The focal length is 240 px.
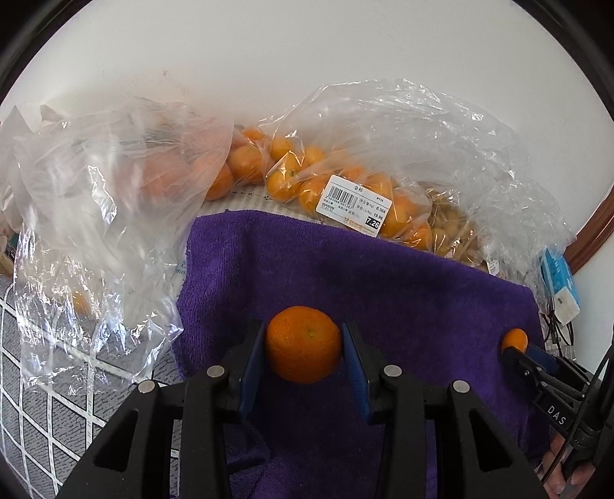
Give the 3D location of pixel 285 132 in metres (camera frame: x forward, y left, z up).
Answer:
(0.197, 0.017, 0.125)

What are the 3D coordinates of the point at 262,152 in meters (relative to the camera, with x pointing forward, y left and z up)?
(0.198, 0.038, 0.103)

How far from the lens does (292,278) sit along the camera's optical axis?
0.150m

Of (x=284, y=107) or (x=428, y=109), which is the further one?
(x=284, y=107)

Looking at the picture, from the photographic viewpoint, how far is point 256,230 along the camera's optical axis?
0.141 metres

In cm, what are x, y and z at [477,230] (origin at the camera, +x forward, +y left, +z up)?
(20.2, -18.9, 3.7)

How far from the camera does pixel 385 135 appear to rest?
0.617 ft

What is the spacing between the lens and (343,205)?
0.619ft

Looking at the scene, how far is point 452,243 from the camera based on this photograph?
199 millimetres

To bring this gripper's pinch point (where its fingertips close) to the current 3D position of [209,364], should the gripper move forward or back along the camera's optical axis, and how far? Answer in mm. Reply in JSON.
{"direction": "back", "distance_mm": 40}

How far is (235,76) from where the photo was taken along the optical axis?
184mm

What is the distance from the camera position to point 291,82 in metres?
0.189

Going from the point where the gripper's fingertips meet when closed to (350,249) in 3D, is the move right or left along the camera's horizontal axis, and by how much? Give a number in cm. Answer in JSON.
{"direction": "right", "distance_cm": 3.1}

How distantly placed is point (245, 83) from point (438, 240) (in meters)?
0.257

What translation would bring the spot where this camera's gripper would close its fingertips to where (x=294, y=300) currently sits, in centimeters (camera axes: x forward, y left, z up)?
(1.7, 0.5, 1.2)

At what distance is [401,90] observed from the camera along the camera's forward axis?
151mm

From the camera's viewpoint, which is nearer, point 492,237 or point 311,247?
point 311,247

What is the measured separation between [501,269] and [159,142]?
13.55 inches

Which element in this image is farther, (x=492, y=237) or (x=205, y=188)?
(x=492, y=237)

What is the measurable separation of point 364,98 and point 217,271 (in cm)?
18.6

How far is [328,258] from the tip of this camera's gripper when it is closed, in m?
0.047

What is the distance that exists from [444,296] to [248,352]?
16.6 cm

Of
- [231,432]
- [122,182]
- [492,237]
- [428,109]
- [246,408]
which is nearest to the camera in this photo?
[246,408]

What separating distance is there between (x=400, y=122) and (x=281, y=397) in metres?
0.238

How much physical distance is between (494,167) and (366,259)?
20.5 centimetres

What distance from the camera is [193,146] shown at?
14.8 cm

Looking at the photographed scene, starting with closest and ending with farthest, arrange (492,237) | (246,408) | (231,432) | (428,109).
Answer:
(246,408)
(231,432)
(428,109)
(492,237)
